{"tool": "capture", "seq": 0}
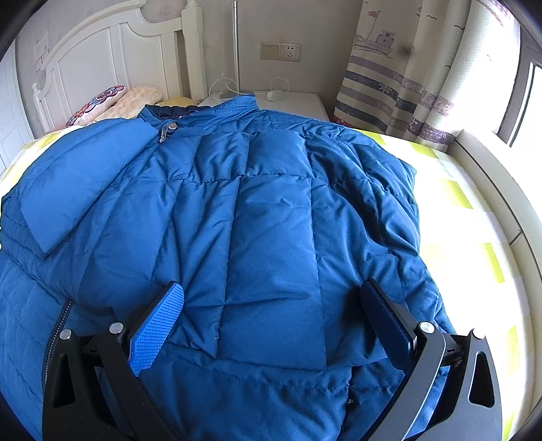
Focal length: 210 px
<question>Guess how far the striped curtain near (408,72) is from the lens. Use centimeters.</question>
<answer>35.1</answer>
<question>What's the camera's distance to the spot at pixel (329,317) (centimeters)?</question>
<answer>9.7</answer>
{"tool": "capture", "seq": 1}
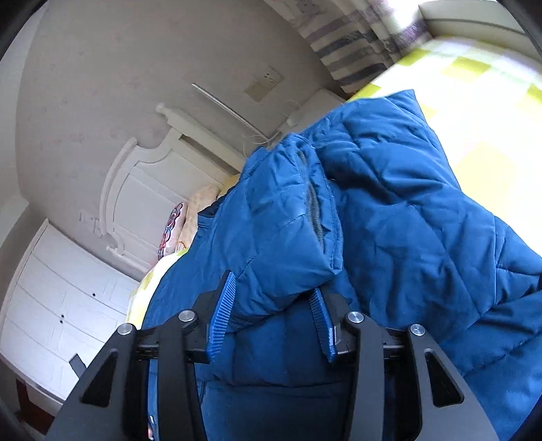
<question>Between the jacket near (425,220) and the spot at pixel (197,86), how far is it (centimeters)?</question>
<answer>103.0</answer>
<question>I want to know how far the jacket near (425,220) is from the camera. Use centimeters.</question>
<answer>9.2</answer>
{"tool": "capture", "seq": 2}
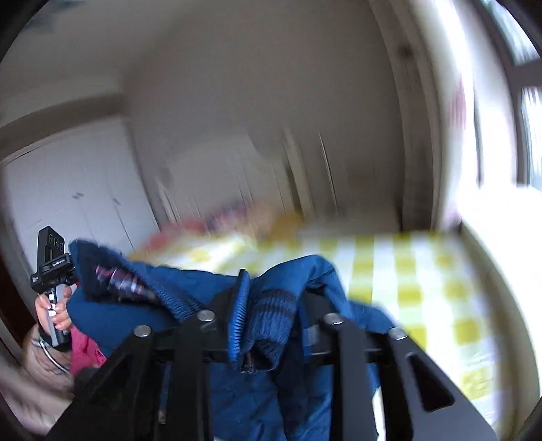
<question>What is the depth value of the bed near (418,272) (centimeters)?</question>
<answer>39.2</answer>
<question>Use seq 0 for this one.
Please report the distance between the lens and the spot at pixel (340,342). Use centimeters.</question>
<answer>9.0</answer>
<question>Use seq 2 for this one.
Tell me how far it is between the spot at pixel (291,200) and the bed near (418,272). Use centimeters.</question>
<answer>106.5</answer>
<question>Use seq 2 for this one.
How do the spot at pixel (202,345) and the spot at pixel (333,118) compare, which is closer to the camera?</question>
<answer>spot at pixel (202,345)</answer>
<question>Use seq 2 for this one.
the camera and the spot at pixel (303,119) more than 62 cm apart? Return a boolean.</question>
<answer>True</answer>
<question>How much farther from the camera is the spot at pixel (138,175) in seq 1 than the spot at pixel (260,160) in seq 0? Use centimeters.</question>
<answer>94.0</answer>
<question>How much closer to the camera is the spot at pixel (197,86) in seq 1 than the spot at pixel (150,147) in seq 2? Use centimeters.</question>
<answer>109.1</answer>
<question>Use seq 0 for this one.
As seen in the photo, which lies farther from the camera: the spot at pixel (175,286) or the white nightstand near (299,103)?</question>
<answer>white nightstand near (299,103)</answer>
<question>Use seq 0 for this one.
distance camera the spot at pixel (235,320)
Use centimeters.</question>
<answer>9.5</answer>
